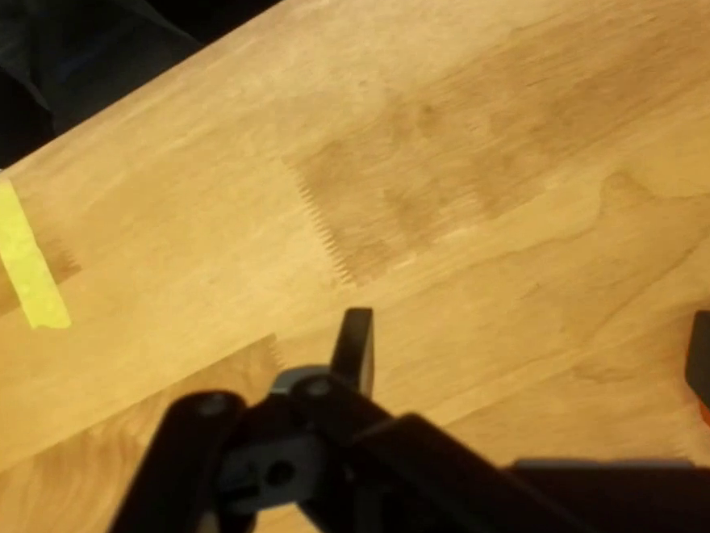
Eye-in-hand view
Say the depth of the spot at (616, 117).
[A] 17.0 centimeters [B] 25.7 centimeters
[B]
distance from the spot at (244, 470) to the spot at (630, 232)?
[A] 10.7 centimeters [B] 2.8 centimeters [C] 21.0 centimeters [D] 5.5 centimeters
[C]
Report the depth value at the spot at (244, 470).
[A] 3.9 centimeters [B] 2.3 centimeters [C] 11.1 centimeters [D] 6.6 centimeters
[C]
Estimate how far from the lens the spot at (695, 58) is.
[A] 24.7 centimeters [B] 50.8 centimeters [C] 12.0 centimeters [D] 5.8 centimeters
[A]
